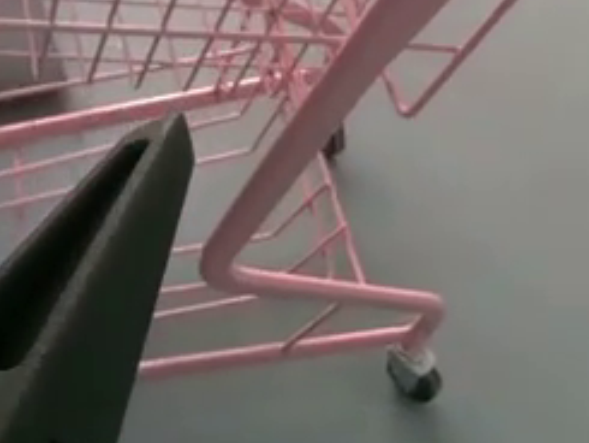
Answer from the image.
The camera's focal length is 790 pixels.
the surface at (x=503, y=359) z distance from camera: 105.7cm
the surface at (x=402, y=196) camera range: 114.8cm
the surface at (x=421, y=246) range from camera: 111.6cm
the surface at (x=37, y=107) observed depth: 110.4cm
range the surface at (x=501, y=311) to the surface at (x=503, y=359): 6.9cm
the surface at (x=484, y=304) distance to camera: 109.1cm
